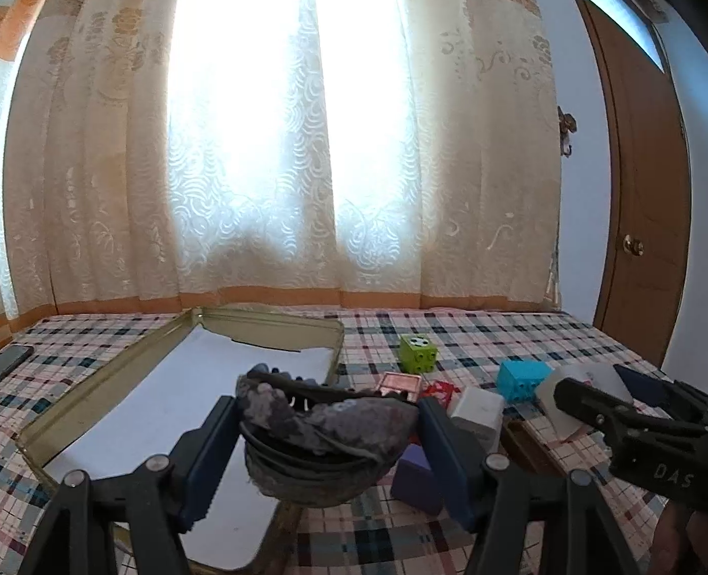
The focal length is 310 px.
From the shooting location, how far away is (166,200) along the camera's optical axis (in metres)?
0.409

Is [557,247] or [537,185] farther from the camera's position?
[557,247]

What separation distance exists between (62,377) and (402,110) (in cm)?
61.5

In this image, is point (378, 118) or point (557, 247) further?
point (557, 247)

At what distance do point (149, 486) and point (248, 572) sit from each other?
0.068 meters

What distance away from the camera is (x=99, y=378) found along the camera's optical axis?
193 millimetres

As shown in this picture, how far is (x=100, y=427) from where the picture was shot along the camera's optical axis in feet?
0.584

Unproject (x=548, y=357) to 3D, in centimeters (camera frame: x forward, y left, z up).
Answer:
(39.2, -29.6, -9.5)

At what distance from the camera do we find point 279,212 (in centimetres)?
47.1

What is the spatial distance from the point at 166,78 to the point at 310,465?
558mm

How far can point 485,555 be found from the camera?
0.132ft

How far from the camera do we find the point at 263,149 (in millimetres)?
442

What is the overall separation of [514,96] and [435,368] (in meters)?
0.517

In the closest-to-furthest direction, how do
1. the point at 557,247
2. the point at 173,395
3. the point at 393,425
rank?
the point at 393,425 → the point at 173,395 → the point at 557,247

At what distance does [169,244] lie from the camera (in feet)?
1.447

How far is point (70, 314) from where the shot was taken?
0.427m

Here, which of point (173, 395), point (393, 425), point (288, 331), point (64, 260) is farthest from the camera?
point (64, 260)

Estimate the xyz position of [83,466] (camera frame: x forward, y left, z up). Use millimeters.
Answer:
(133, 199, -128)

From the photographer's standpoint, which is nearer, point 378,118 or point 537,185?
point 378,118

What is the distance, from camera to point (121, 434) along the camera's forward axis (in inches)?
7.10

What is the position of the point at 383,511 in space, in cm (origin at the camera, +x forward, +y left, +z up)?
(16.2, -2.2, -14.3)

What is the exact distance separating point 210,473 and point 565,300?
83.3 cm

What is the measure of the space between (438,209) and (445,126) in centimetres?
15.1
